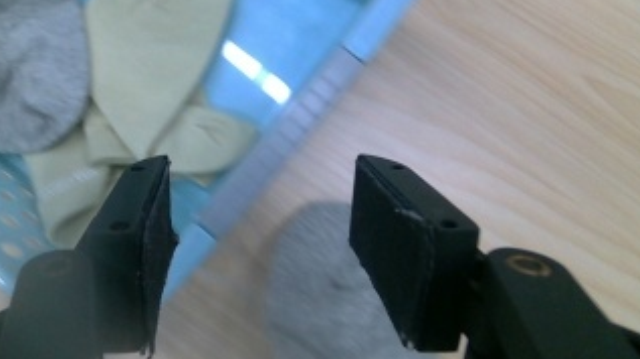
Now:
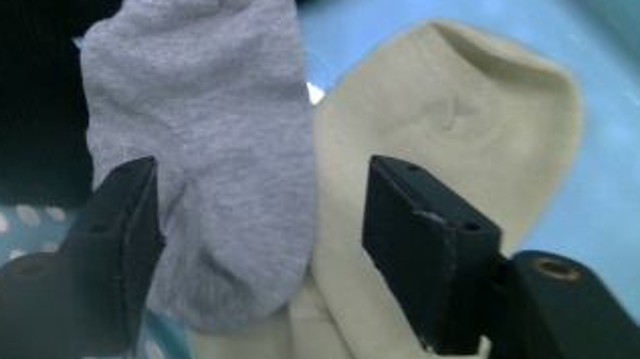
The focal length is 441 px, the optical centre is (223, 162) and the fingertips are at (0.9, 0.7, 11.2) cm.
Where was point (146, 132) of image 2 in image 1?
out of view
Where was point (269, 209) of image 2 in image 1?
[61, 70]
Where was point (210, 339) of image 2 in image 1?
[37, 156]
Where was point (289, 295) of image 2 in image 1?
[78, 115]
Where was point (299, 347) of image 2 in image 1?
[90, 145]
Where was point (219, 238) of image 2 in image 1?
[34, 96]
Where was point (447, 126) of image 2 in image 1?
out of view
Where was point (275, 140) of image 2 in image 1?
[59, 27]
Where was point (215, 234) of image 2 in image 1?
[32, 94]
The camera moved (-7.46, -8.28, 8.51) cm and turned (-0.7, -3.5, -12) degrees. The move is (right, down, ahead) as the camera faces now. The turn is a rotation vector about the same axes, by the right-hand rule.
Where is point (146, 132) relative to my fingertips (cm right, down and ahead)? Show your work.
In image 1: out of view, so can't triangulate
Estimated depth ≈ 16.0 cm
Right of the camera = (x - centre x) · depth / focal length = (146 - 223) · 16.0 / 441 = -2.8 cm
Down from the camera = (y - centre y) · depth / focal length = (132 - 162) · 16.0 / 441 = -1.1 cm
From the fingertips = (right, down, depth) - fingertips = (-2.8, -1.1, 16.0) - (0.9, 0.7, 11.2) = (-3.7, -1.8, 4.8) cm
Would the fingertips close on that exact spot? no
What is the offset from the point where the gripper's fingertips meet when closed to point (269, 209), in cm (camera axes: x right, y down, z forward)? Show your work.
In image 1: (61, 70)
Lens distortion: small
Corrected for the turn = (61, 70) rotated by (0.7, 3.5, 12) degrees = (113, 38)
Parallax in y = 38 - 209 = -171 px
Pixels from centre = 38 - 162 = -124 px
Depth = (focal length · move down - pixels from centre · move ahead) / parallax = (441 · (-8.28) - (-124) · 8.51) / (-171) = (-3651.48 - (-1055.24)) / (-171) = -2596.24 / (-171) = 15.2 cm
Right of the camera = (x - centre x) · depth / focal length = (269 - 223) · 15.2 / 441 = 1.6 cm
Down from the camera = (y - centre y) · depth / focal length = (209 - 162) · 15.2 / 441 = 1.6 cm
From the fingertips = (right, down, depth) - fingertips = (1.6, 1.6, 15.2) - (0.9, 0.7, 11.2) = (0.7, 0.9, 4.0) cm
Would the fingertips close on that exact spot? no
